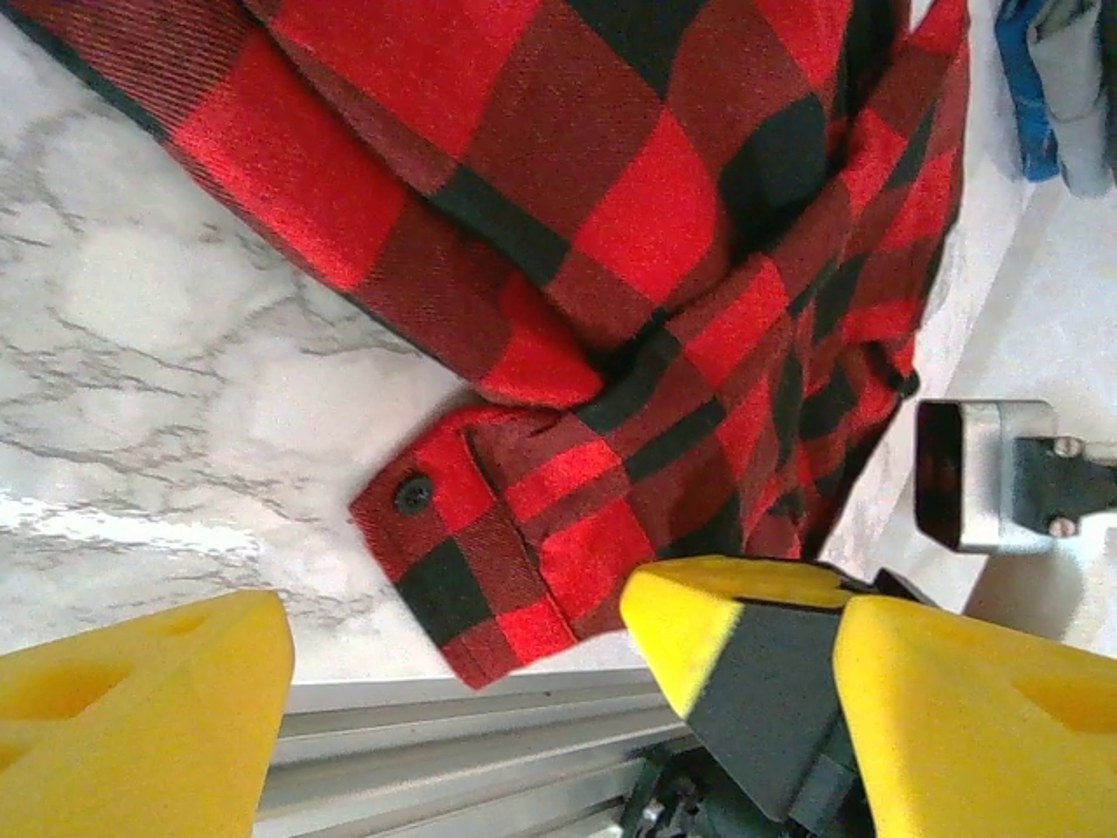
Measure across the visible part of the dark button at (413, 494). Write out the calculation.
Real span ≈ 1.2 cm
Endpoints: (398, 510), (430, 478)
Span in the image = sqrt((430 - 398)^2 + (510 - 478)^2) = 45 px
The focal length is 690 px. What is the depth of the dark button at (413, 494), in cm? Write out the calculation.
Depth = focal length * real span / span in the image = 690 * 1.2 / 45 = 18.4 cm
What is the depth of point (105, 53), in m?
0.101
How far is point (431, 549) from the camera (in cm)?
19.5
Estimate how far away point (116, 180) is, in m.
0.114
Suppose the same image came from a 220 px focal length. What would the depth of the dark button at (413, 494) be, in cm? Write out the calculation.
Depth = focal length * real span / span in the image = 220 * 1.2 / 45 = 5.9 cm
